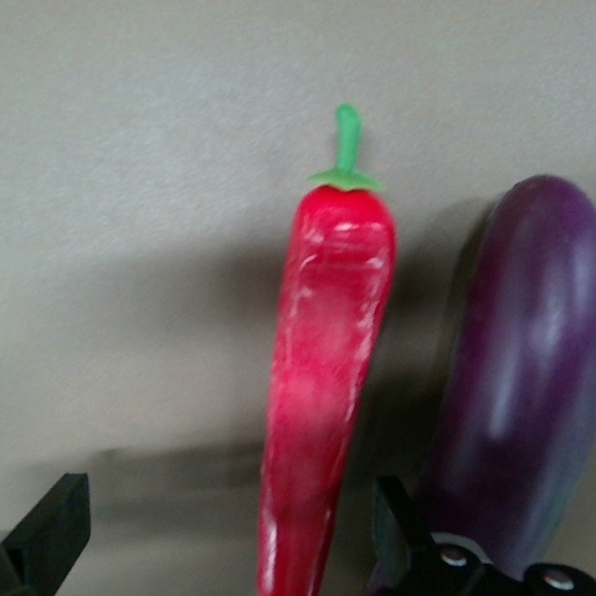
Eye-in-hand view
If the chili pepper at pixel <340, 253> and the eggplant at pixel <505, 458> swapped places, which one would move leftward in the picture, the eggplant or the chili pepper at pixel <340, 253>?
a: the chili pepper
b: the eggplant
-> b
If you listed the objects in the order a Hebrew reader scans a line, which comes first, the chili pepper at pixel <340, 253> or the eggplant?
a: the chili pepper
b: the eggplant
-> b
